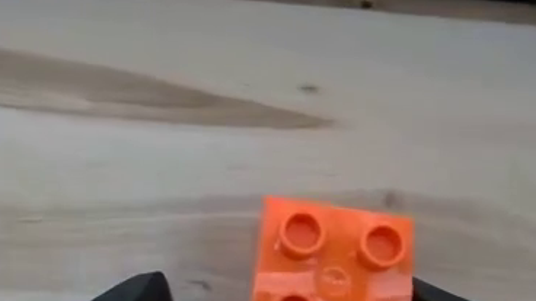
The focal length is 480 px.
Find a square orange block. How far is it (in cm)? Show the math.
Position in the image: (332, 285)
Endpoints: (254, 274), (411, 296)
Apparent span = sqrt((411 - 254)**2 + (296 - 274)**2) = 159 px
True span ~ 3.1 cm
Distance = focal length * true span / apparent span = 480 * 3.1 / 159 = 9.4 cm
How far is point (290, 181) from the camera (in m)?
0.12
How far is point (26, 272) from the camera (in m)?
0.11
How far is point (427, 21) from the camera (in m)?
0.14
